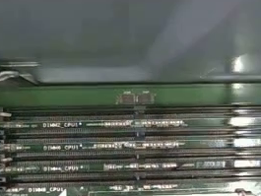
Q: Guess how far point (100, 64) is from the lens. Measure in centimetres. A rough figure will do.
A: 15
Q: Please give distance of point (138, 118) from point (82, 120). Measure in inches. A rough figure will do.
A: 1
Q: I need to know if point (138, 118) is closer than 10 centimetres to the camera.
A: No
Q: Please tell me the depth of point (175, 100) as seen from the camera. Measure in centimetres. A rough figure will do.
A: 19
